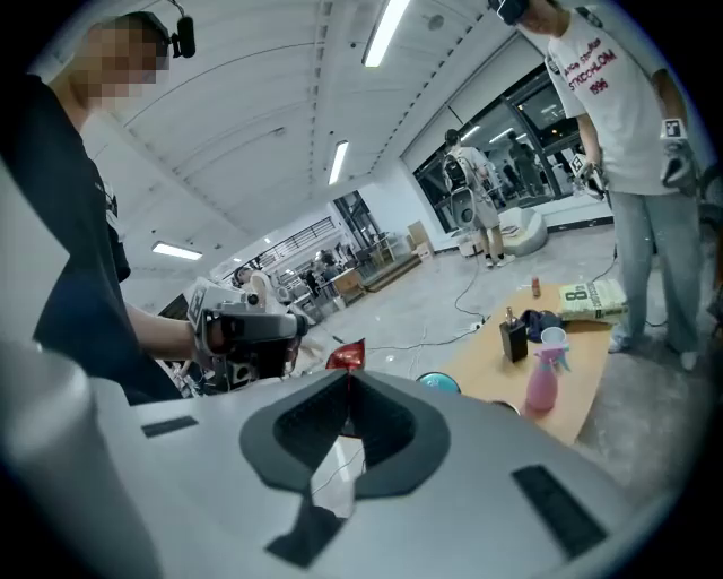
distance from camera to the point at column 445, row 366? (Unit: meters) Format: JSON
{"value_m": 0.57}
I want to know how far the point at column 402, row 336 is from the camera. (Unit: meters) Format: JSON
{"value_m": 1.77}
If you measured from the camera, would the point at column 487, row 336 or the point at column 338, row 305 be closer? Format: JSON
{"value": "point at column 487, row 336"}
